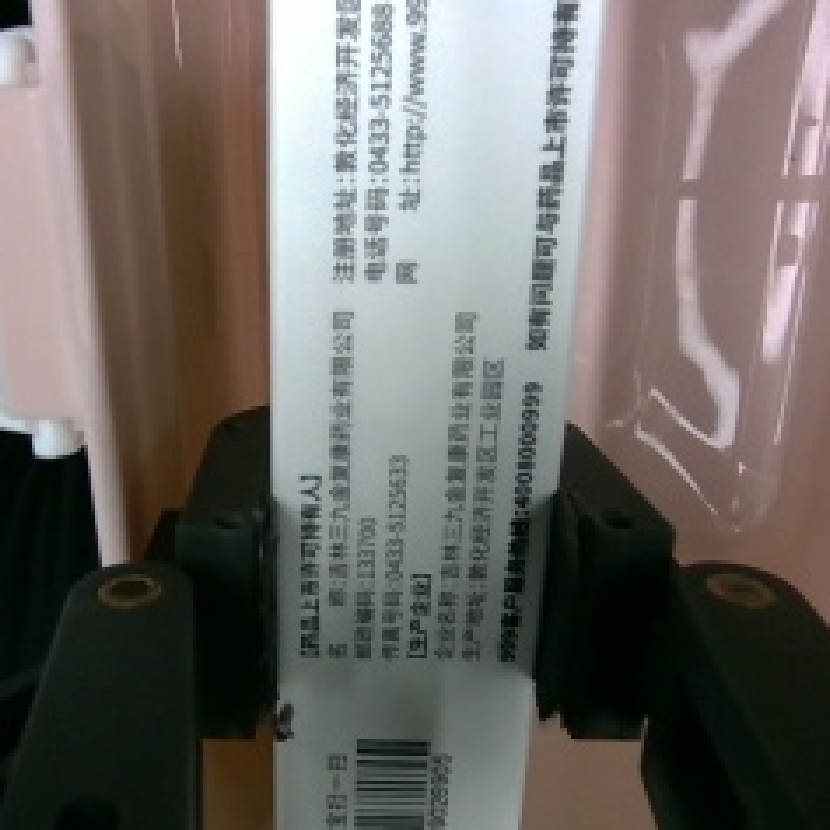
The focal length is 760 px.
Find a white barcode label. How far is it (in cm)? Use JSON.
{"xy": [429, 92], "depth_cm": 5.9}
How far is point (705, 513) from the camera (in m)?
0.217
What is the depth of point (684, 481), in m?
0.214
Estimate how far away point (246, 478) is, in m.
0.074
